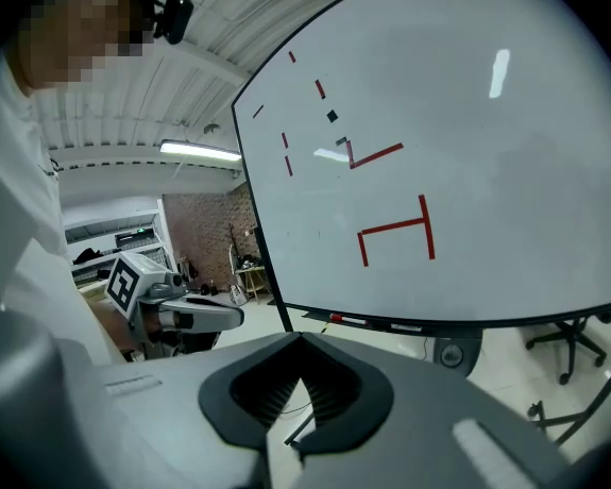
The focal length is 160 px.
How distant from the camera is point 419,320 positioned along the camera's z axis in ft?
0.97

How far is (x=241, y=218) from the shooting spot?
3334 millimetres

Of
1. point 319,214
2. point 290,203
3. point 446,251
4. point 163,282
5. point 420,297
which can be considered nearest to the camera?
point 163,282

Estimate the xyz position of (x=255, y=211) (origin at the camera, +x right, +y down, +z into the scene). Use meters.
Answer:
(-0.189, -0.128, 0.588)

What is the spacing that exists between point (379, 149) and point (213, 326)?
1.338ft

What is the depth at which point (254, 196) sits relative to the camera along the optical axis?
1.881ft

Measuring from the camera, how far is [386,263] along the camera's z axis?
0.33m

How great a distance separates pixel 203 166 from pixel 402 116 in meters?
3.73

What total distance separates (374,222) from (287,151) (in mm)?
314

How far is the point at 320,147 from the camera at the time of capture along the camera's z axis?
0.36 metres

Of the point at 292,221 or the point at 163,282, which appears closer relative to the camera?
the point at 163,282

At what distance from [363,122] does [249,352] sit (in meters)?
0.41

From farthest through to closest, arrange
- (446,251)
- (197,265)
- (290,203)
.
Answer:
(197,265) > (290,203) > (446,251)

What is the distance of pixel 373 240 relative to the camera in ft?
1.10

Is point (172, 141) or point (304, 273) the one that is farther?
point (172, 141)

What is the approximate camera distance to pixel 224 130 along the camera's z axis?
6.219 feet

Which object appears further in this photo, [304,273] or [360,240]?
[304,273]

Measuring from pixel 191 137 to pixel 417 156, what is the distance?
2.88 meters

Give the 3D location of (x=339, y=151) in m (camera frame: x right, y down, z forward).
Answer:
(0.077, -0.212, 0.335)

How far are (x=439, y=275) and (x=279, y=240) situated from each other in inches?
17.73

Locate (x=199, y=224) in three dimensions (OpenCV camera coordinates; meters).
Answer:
(-3.056, -0.591, 4.121)

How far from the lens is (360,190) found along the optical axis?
328 mm

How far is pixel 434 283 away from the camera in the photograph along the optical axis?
26.7 centimetres
